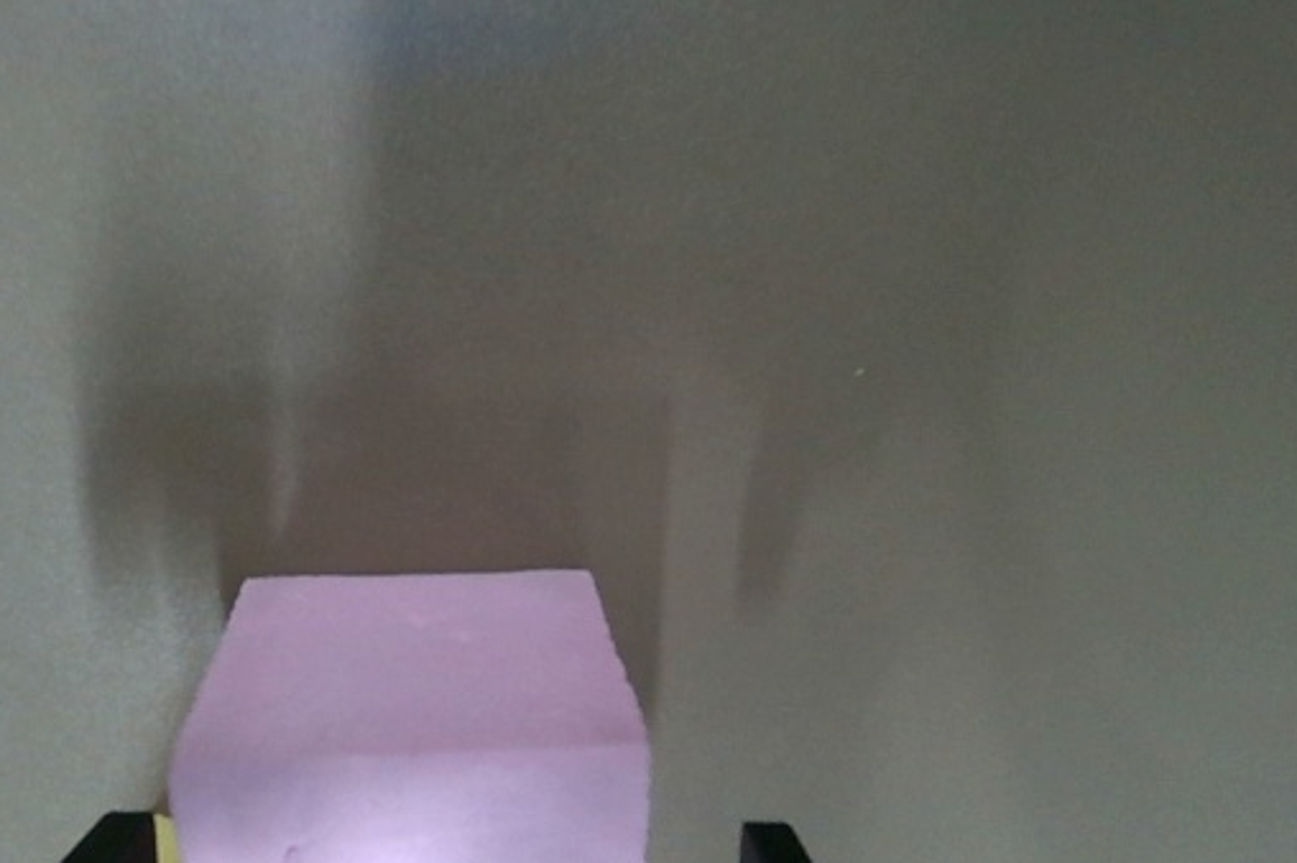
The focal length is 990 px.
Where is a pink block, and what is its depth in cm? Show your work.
Position in the image: (409, 782)
Edge pixels: (181, 841), (645, 831)
Apparent size = sqrt((645 - 181)^2 + (841 - 831)^2) = 464 px
Real size: about 6.2 cm
Distance = focal length * real size / apparent size = 990 * 6.2 / 464 = 13.2 cm
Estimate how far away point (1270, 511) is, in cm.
19.4
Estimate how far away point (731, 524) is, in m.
0.186
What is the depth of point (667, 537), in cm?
18.5
